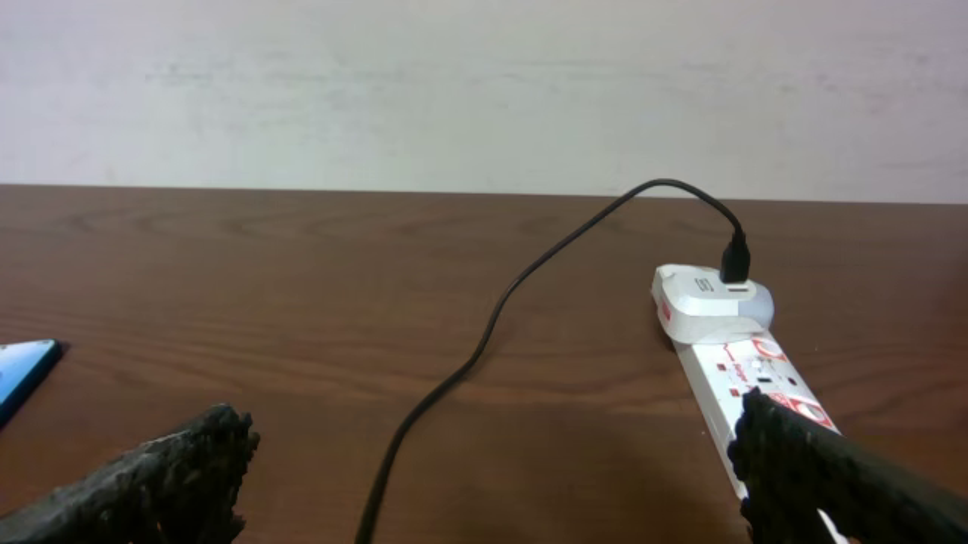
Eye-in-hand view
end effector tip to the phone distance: 420 mm
